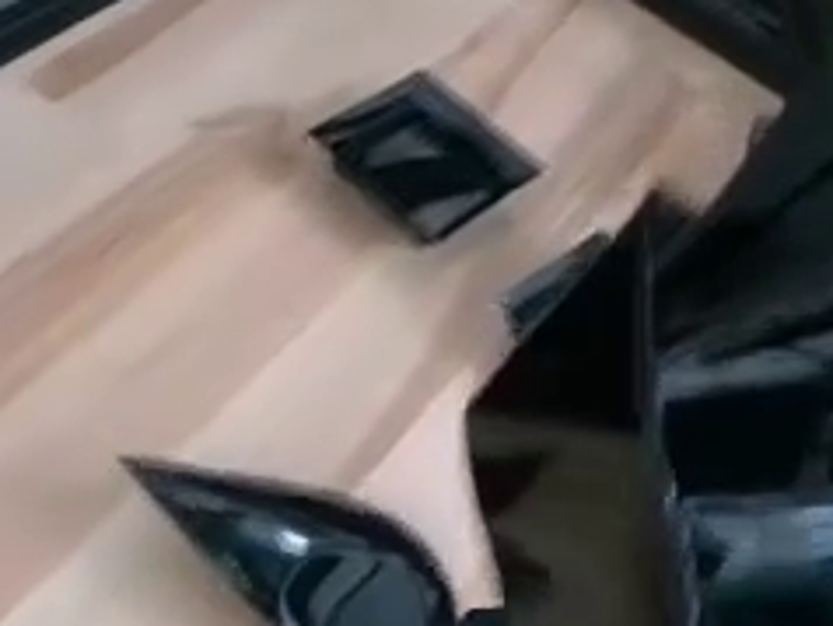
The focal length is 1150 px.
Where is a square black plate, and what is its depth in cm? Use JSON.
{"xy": [435, 166], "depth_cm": 40.4}
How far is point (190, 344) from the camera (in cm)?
34.6
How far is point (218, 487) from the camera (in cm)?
29.9
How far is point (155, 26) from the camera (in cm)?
41.4
